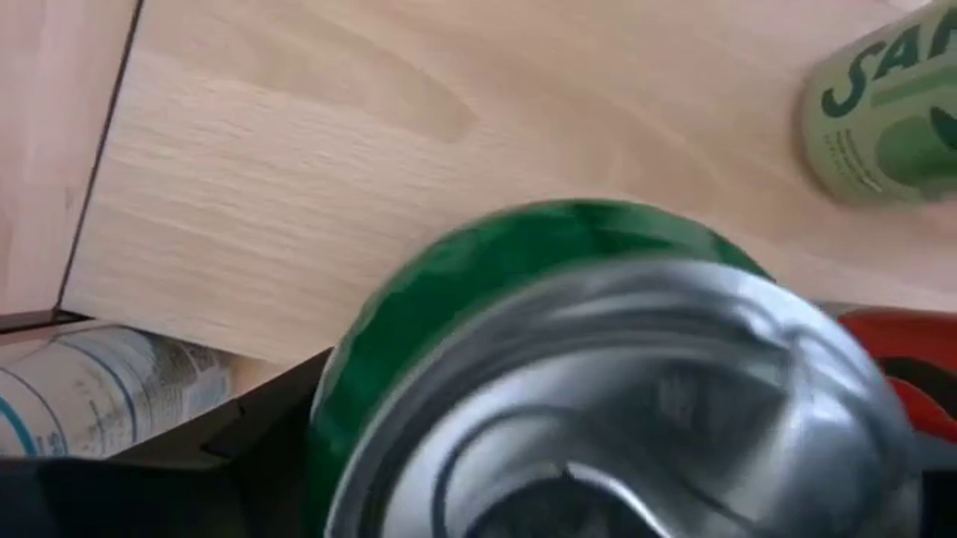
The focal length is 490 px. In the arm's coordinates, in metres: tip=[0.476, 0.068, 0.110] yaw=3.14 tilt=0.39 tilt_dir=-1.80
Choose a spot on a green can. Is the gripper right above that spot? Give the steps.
Green can: pixel (878, 114)
Spot straight below the gripper: (522, 355)
Gap right in the image ~ 0.121 m
Gap up in the image ~ 0.069 m
Image right, in the arm's axes = (cos(yaw), sin(yaw)) = (cos(3.14), sin(3.14)) = (-1.000, 0.002)
Image up, in the arm's axes = (-sin(yaw), cos(yaw)) = (-0.002, -1.000)
Move = gap right * image right + gap up * image up = 0.121 * (-1.000, 0.002) + 0.069 * (-0.002, -1.000) = (-0.121, -0.069) m
Goal = tip + move = (0.476, 0.068) + (-0.121, -0.069) = (0.355, -0.001) m
Distance to move = sqrt((-0.121)**2 + (-0.069)**2) = 0.139 m
Lined up (within 0.02 m)? 0.139 >= 0.02, so no
